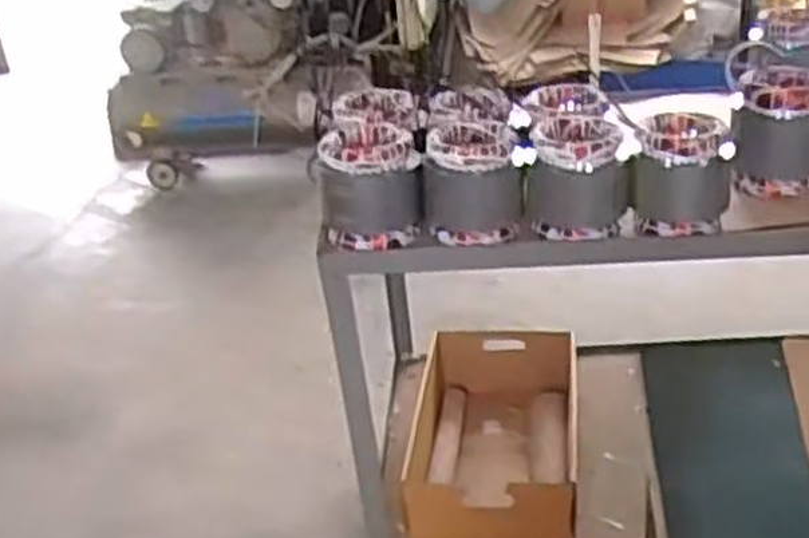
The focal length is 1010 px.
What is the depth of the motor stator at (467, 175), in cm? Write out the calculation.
Endpoints: (471, 120), (471, 245)
Real size ≈ 19.2 cm
Size in the image = 245 - 120 = 125 px
Distance from the camera = focal length × real size / size in the image = 1010 × 19.2 / 125 = 155.1 cm
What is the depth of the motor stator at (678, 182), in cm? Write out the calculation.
Endpoints: (683, 111), (683, 236)
Real size ≈ 19.1 cm
Size in the image = 236 - 111 = 125 px
Distance from the camera = focal length × real size / size in the image = 1010 × 19.1 / 125 = 154.3 cm
